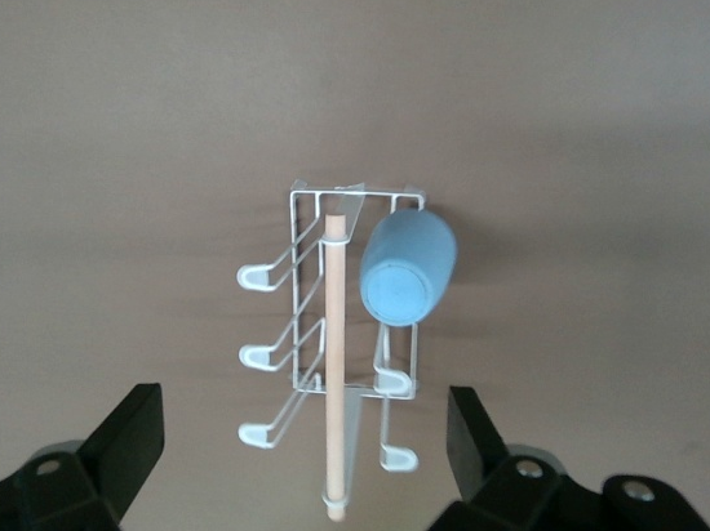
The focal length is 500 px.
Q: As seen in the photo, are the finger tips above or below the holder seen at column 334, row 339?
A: below
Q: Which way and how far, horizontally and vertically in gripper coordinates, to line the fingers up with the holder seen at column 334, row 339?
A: 0.9 cm to the right, 3.4 cm down
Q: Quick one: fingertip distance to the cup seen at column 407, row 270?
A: around 20.0 cm
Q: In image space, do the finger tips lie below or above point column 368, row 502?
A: above
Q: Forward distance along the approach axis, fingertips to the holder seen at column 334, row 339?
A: around 19.1 cm
